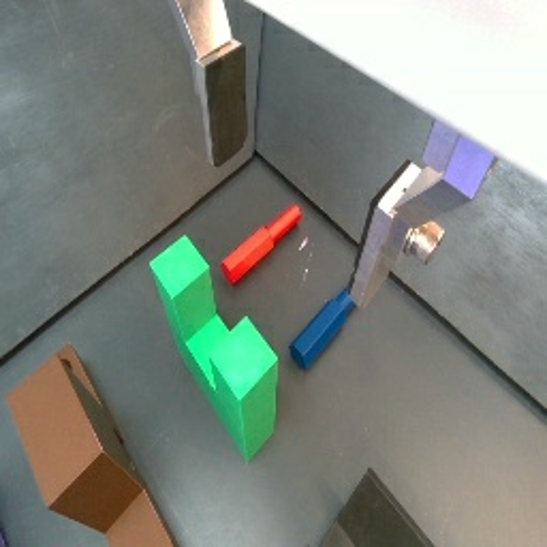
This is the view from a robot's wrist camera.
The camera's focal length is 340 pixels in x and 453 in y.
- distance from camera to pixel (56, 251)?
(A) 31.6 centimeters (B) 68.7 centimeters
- (A)
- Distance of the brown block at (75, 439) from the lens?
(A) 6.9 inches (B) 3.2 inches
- (A)
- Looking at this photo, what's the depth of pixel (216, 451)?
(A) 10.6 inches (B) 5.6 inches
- (A)
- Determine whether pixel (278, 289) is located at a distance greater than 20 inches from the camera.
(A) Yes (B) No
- (B)
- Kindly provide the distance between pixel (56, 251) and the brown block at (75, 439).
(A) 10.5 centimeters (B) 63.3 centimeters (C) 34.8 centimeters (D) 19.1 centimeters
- (D)
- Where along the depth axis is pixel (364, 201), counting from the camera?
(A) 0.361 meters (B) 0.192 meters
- (A)
